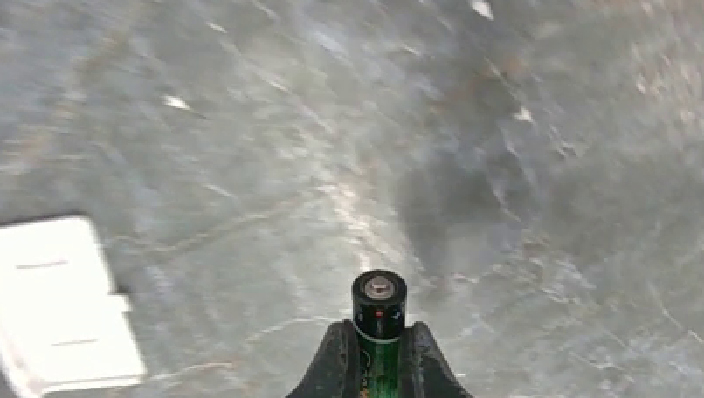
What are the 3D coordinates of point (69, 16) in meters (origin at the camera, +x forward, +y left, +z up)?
(0.175, 0.063, 0.041)

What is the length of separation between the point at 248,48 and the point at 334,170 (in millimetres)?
33

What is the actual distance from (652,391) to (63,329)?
0.153m

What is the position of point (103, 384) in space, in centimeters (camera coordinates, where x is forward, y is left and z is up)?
(21.0, 6.9, -5.2)

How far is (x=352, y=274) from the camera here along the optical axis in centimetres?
18.4

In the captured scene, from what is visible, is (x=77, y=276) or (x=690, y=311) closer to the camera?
(x=690, y=311)

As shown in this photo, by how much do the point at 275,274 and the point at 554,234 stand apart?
0.225 feet

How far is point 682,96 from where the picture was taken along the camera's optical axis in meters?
0.154

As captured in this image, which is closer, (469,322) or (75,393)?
(469,322)

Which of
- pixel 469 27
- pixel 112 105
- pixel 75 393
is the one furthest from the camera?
pixel 75 393

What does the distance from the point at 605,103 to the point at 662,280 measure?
0.044m

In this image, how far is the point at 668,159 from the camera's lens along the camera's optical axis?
6.27 inches

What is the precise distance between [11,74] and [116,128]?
27 millimetres

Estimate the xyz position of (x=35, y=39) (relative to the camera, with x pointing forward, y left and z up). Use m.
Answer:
(0.179, 0.072, 0.036)

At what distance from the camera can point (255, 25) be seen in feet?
0.550

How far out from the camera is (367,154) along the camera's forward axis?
0.566ft

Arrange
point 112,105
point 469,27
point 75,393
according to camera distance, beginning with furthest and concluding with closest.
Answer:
point 75,393, point 112,105, point 469,27

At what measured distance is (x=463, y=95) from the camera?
0.536 ft

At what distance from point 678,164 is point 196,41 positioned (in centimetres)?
10.8

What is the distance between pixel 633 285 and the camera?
0.170 meters

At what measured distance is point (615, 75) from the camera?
0.156m

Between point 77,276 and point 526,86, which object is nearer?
point 526,86

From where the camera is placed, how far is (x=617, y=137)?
16.0cm
